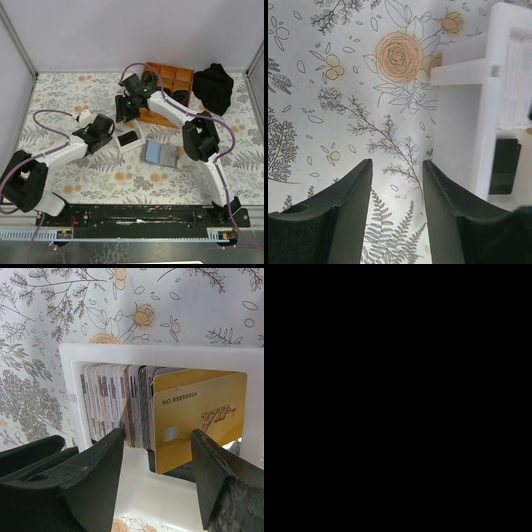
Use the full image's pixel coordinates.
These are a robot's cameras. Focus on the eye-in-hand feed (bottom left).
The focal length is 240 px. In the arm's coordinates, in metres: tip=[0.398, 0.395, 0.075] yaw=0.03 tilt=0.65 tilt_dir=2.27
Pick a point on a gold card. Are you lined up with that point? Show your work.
Gold card: pixel (203, 411)
Going straight down, the gripper lands at: (157, 431)
Gap right in the image ≈ 0.025 m
Gap up in the image ≈ 0.014 m
Image right, in the arm's axes = (cos(yaw), sin(yaw)) = (cos(0.03), sin(0.03)) = (1.000, 0.030)
Image up, in the arm's axes = (-sin(yaw), cos(yaw)) = (-0.030, 1.000)
Move = gap right · image right + gap up · image up = 0.025 · (1.000, 0.030) + 0.014 · (-0.030, 1.000) = (0.025, 0.015) m
Goal = tip + move = (0.398, 0.395) + (0.025, 0.015) = (0.423, 0.410) m
Distance to move = √(0.025² + 0.015²) = 0.029 m
Lined up (within 0.02 m)? 0.029 ≥ 0.02, so no
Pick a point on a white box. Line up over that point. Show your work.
White box: pixel (165, 353)
Going straight down, the gripper lands at: (157, 431)
Gap right in the image ≈ 0.011 m
Gap up in the image ≈ 0.052 m
Image right, in the arm's axes = (cos(yaw), sin(yaw)) = (cos(0.03), sin(0.03)) = (1.000, 0.030)
Image up, in the arm's axes = (-sin(yaw), cos(yaw)) = (-0.030, 1.000)
Move = gap right · image right + gap up · image up = 0.011 · (1.000, 0.030) + 0.052 · (-0.030, 1.000) = (0.009, 0.052) m
Goal = tip + move = (0.398, 0.395) + (0.009, 0.052) = (0.407, 0.447) m
Distance to move = √(0.009² + 0.052²) = 0.053 m
Lined up before the move (within 0.02 m)? 0.053 ≥ 0.02, so no
